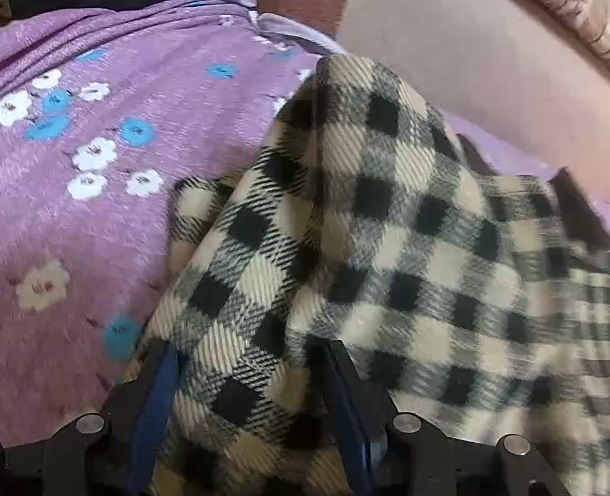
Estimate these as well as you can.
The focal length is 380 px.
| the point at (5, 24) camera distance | 20 cm |
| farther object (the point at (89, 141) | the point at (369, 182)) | The point at (89, 141) |
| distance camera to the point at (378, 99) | 13 cm |
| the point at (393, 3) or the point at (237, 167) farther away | The point at (393, 3) |
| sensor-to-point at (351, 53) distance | 36 cm |
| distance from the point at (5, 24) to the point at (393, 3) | 36 cm |
